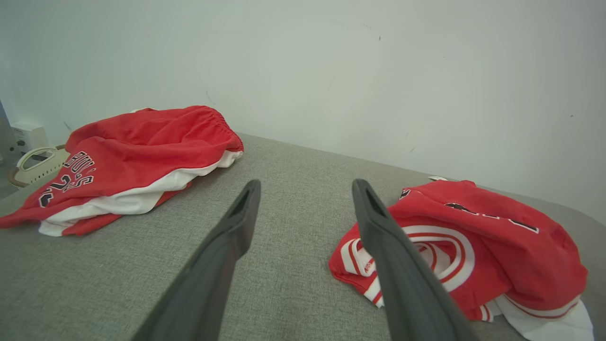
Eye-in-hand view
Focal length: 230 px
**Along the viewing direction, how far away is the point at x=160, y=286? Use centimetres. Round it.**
It's roughly 18 centimetres from the lens.

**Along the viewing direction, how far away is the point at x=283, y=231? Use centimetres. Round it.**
It's roughly 24 centimetres from the lens.

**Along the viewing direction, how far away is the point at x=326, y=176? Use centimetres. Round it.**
It's roughly 35 centimetres from the lens.

